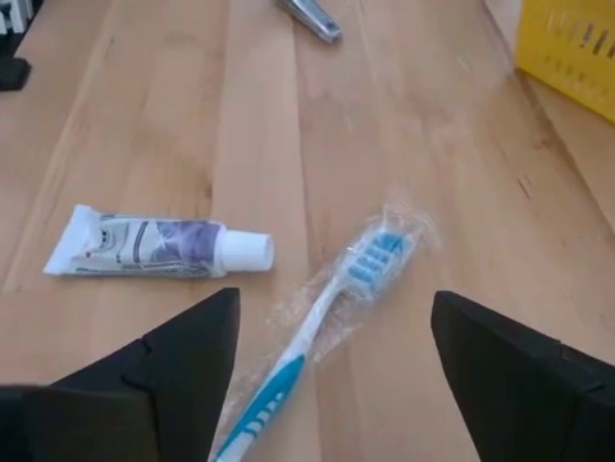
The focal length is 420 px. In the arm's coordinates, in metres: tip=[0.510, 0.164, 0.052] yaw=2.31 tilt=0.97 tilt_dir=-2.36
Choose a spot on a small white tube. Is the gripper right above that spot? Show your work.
Small white tube: pixel (155, 244)
Where the gripper would land: (344, 372)
Offset right in the picture ~ -0.075 m
Offset up in the picture ~ 0.047 m
Picture right, in the arm's axes = (cos(yaw), sin(yaw)) = (cos(2.31), sin(2.31)) = (-0.674, 0.739)
Picture up, in the arm's axes = (-sin(yaw), cos(yaw)) = (-0.739, -0.674)
Move = offset right * picture right + offset up * picture up = -0.075 * (-0.674, 0.739) + 0.047 * (-0.739, -0.674) = (0.016, -0.087) m
New position = tip + move = (0.510, 0.164) + (0.016, -0.087) = (0.526, 0.077) m
Distance to move = sqrt(0.016**2 + (-0.087)**2) = 0.088 m
Lined up (within 0.02 m)? 0.088 >= 0.02, so no
